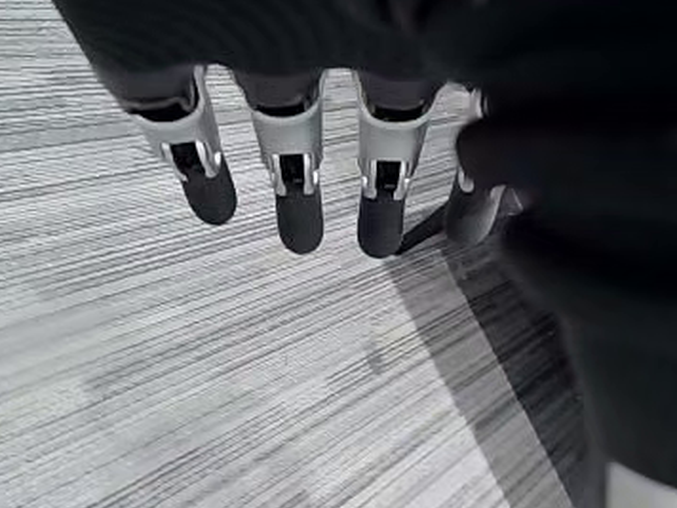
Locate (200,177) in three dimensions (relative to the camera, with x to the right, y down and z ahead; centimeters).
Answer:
(-3.8, -2.0, 16.8)

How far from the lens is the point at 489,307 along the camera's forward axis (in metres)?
0.990

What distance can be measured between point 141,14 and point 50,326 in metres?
0.595

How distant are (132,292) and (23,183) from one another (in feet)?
0.503

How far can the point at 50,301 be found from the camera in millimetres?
615

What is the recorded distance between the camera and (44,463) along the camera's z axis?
1.809ft

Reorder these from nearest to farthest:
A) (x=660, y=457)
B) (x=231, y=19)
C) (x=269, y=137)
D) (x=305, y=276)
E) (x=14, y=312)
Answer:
(x=660, y=457) → (x=231, y=19) → (x=269, y=137) → (x=14, y=312) → (x=305, y=276)

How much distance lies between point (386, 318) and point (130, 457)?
398 millimetres

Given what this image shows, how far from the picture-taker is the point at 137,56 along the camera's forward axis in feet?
0.300

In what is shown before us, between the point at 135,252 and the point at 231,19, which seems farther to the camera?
the point at 135,252

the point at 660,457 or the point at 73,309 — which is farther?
the point at 73,309

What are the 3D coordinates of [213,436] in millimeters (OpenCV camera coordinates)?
(-138, 203, 644)

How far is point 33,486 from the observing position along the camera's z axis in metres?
0.539

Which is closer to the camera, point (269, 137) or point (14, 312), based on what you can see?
point (269, 137)

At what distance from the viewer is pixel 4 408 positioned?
0.556 m

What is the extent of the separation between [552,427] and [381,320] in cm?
40.0

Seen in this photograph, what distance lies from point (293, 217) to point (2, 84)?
61.6cm

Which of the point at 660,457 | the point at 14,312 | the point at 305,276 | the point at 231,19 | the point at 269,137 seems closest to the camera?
the point at 660,457

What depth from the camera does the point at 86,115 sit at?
2.338 ft

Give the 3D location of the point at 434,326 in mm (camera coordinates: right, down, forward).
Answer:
(148, 111, 900)

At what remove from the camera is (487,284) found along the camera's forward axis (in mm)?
1005

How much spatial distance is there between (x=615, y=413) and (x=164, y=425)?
0.621 m

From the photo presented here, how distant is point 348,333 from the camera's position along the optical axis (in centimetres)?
80.0
